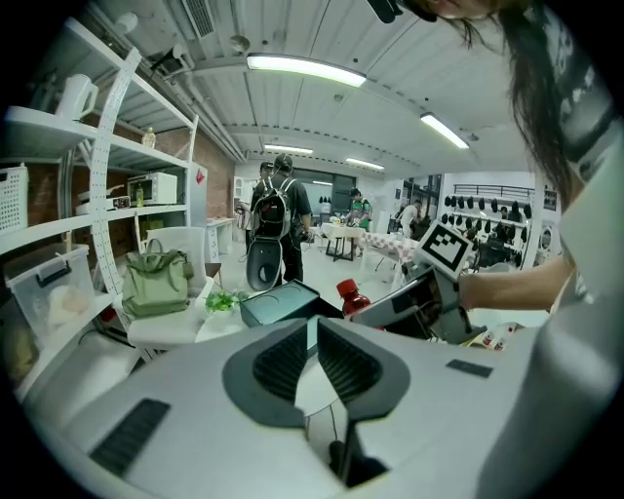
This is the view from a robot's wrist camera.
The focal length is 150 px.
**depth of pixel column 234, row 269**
Approx. 216.8 centimeters.

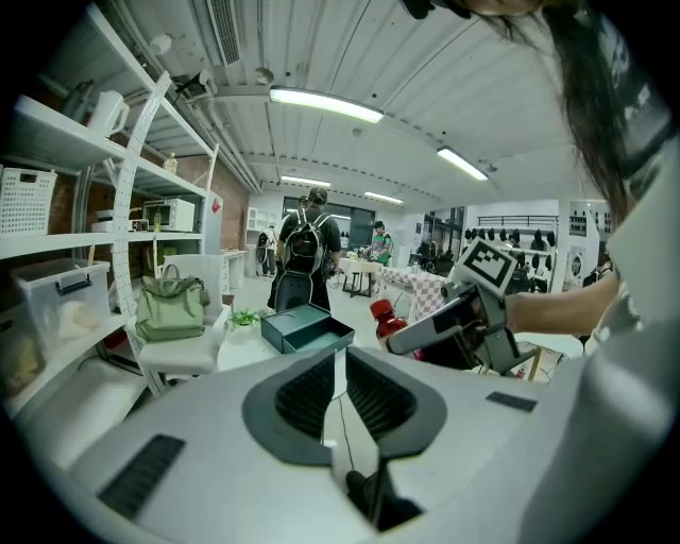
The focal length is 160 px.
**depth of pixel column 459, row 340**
Approx. 15.3 centimeters.

